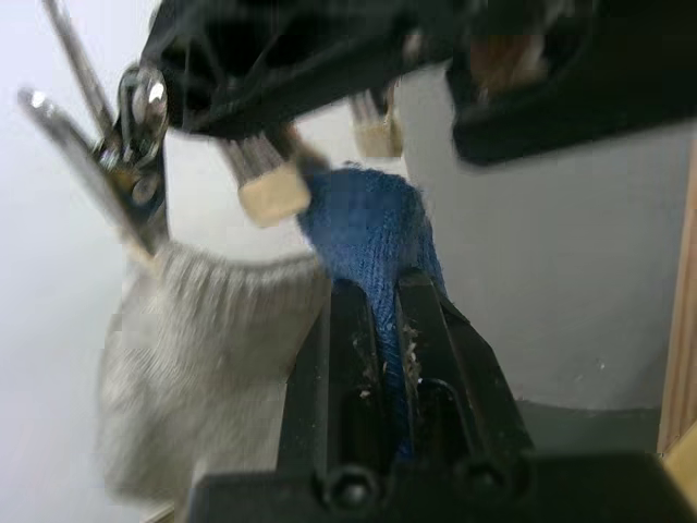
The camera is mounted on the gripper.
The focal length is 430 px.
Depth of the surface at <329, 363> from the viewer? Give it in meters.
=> 0.068
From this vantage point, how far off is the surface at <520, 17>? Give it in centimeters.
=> 6.4
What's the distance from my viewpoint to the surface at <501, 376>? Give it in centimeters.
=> 6.8
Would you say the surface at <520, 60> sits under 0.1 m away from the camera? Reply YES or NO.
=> YES
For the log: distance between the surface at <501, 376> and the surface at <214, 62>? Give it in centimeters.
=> 7.0
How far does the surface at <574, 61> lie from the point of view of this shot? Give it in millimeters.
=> 67
